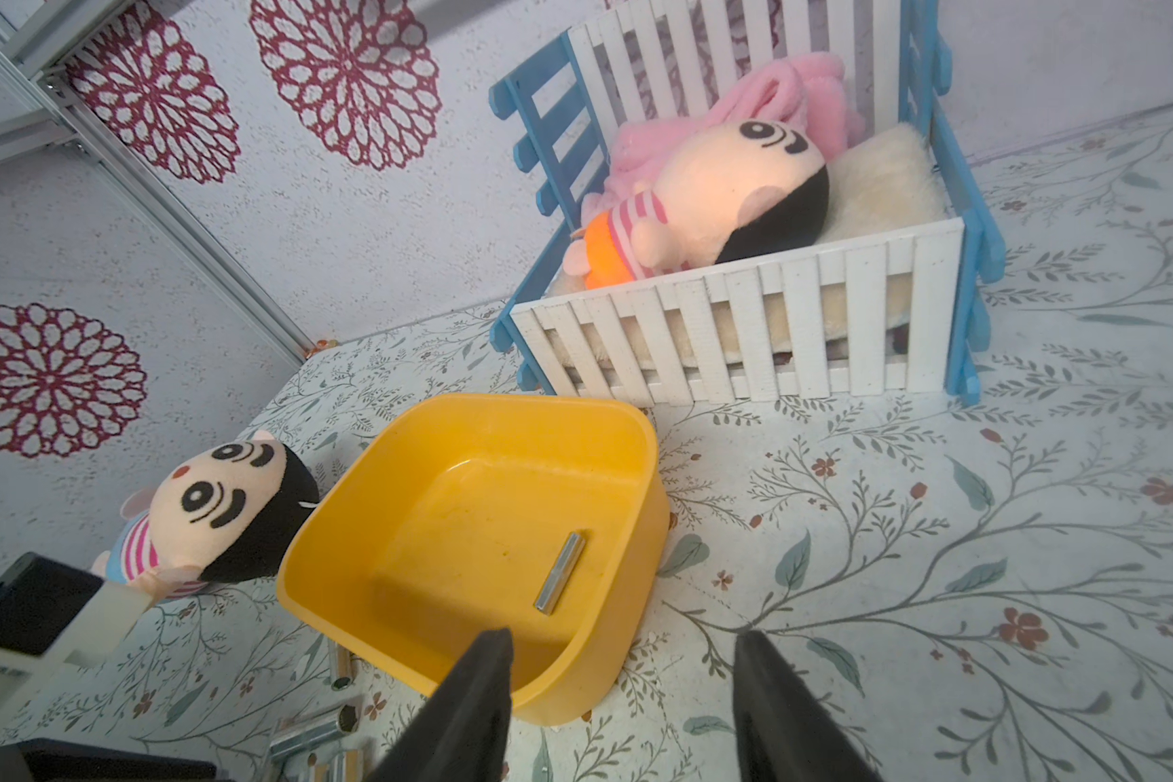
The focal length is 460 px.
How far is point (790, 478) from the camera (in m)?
0.28
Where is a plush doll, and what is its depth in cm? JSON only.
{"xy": [214, 527], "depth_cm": 34.7}
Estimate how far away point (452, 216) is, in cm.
61.1
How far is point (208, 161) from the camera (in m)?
0.62
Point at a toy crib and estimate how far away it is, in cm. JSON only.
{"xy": [947, 256], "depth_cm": 22.2}
